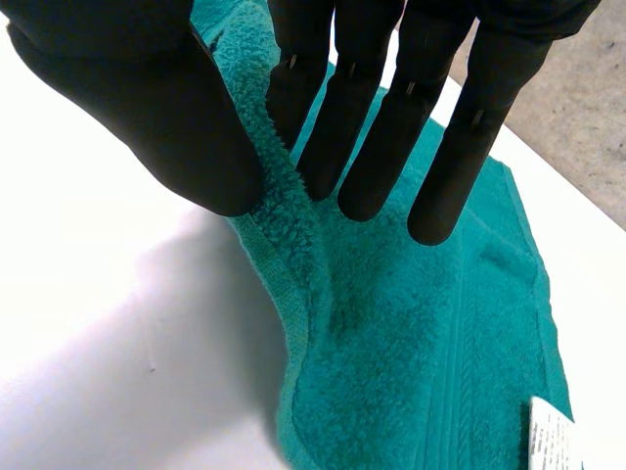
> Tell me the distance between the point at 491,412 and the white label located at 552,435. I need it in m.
Roughly 0.025 m.
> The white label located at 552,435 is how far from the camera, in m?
The white label located at 552,435 sits about 0.168 m away.
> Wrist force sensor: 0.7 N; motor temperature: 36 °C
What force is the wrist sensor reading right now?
0.7 N
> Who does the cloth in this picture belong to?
Can't tell from the photo
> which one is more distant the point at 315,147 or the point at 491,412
It's the point at 491,412.
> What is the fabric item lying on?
A white surface
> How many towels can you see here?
One
